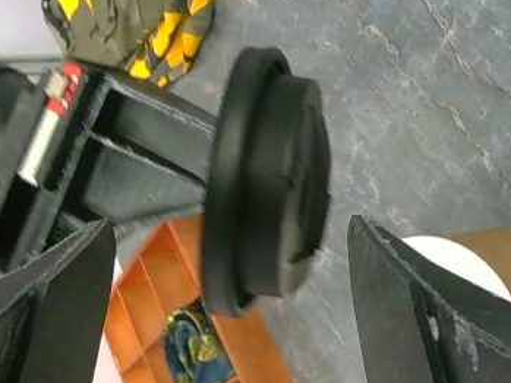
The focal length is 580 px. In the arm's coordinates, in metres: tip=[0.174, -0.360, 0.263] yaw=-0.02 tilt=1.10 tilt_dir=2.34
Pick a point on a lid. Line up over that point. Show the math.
Lid: at (268, 179)
Spot straight below the gripper: (251, 225)
Error right in the picture: about 0.002 m
Error up in the picture: about 0.012 m
Picture right, in the arm's axes = (cos(yaw), sin(yaw)) = (cos(-0.02), sin(-0.02)) = (1.000, -0.020)
Picture up, in the arm's axes = (-sin(yaw), cos(yaw)) = (0.020, 1.000)
Move = error right * picture right + error up * picture up = 0.002 * (1.000, -0.020) + 0.012 * (0.020, 1.000) = (0.002, 0.012) m
New position = tip + move = (0.174, -0.360) + (0.002, 0.012) = (0.176, -0.348) m
Length of the move = sqrt(0.002^2 + 0.012^2) = 0.012 m
Lined up before moving (within 0.02 m)? 0.012 < 0.02, so yes
